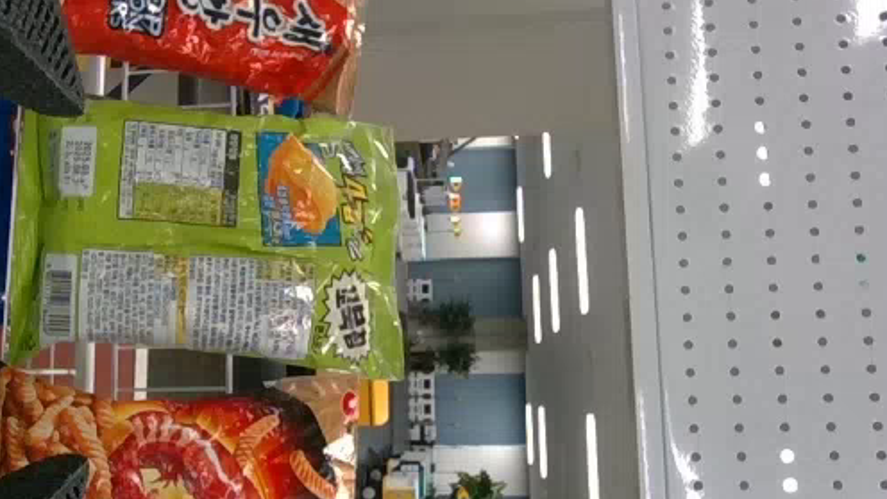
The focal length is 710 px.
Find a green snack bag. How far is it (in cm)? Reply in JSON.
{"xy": [172, 228], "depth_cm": 38.7}
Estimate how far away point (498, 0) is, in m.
1.69
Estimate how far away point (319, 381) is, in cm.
41.3
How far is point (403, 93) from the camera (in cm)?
206.3
